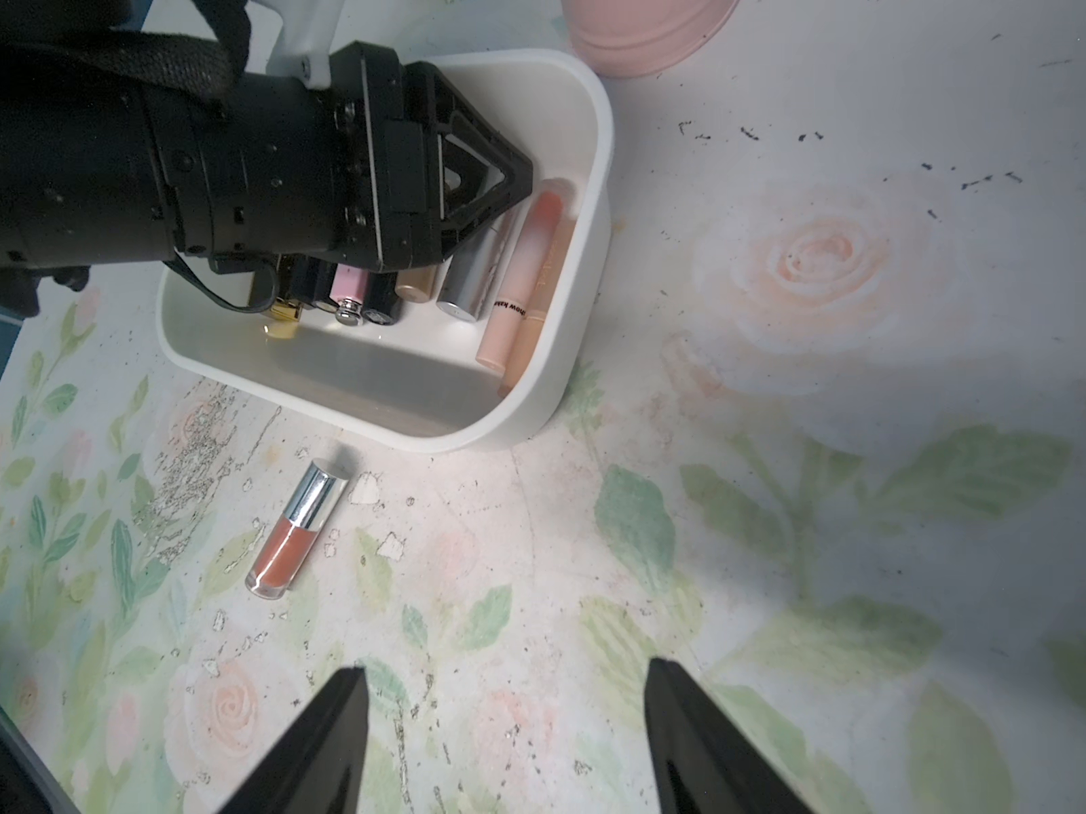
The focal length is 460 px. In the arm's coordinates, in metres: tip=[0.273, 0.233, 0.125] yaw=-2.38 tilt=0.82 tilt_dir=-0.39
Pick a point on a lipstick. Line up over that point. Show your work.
Lipstick: pixel (298, 525)
Spot straight below the gripper: (605, 618)
Error right in the picture ≈ -0.160 m
Error up in the picture ≈ 0.038 m
Picture right, in the arm's axes = (cos(yaw), sin(yaw)) = (cos(-2.38), sin(-2.38)) = (-0.724, -0.690)
Picture up, in the arm's axes = (-sin(yaw), cos(yaw)) = (0.690, -0.724)
Move = error right × picture right + error up × picture up = -0.160 × (-0.724, -0.690) + 0.038 × (0.690, -0.724) = (0.142, 0.083) m
Target = tip + move = (0.273, 0.233) + (0.142, 0.083) = (0.415, 0.316) m
Length of the move = √(0.142² + 0.083²) = 0.164 m
Lined up already (within 0.02 m)? 0.164 ≥ 0.02, so no
